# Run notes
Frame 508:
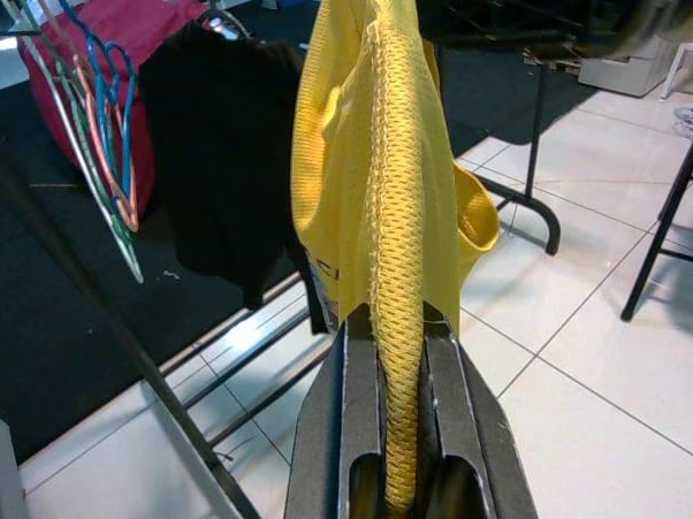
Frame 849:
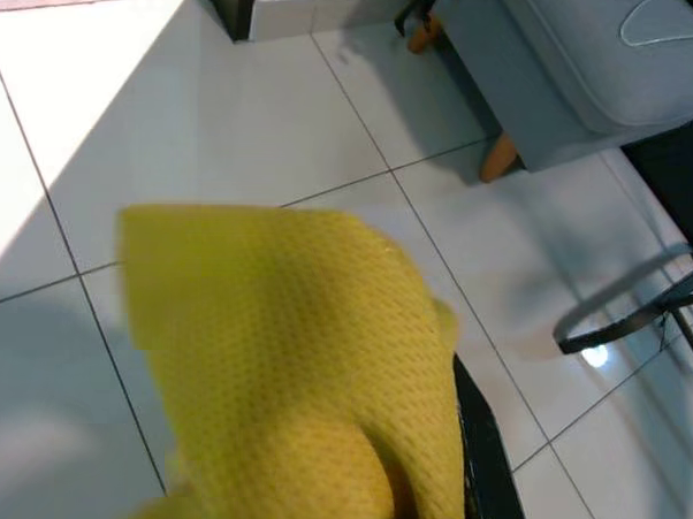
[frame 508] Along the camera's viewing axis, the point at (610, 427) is 35.8 inches out.
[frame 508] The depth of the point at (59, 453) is 40.1 inches.
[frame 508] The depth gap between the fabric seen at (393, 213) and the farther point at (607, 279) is 42.6 inches.
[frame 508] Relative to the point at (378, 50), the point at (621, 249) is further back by 44.2 inches.
